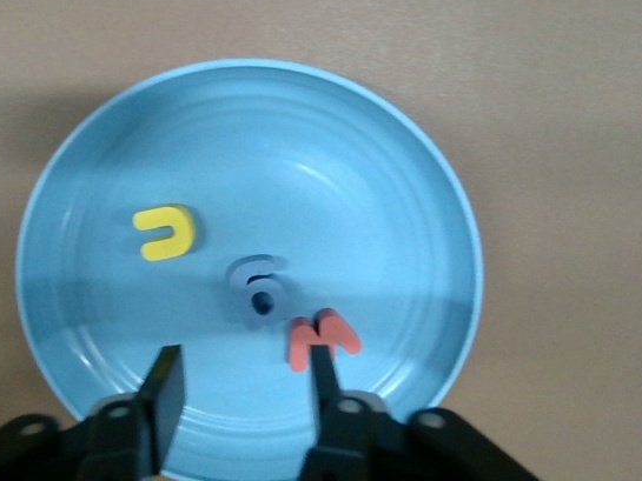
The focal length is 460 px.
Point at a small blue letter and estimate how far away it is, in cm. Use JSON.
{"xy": [259, 289], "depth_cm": 20.8}
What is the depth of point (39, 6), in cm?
19.0
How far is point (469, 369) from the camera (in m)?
0.229
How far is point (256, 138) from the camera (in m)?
0.199
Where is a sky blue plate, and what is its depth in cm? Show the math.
Location: (368, 187)
Endpoints: (42, 371), (447, 162)
Size in the image = sqrt((447 - 42)^2 + (371 - 162)^2) = 456 px
True size: about 19.4 cm
Depth = focal length * true size / size in the image = 460 * 19.4 / 456 = 19.6 cm
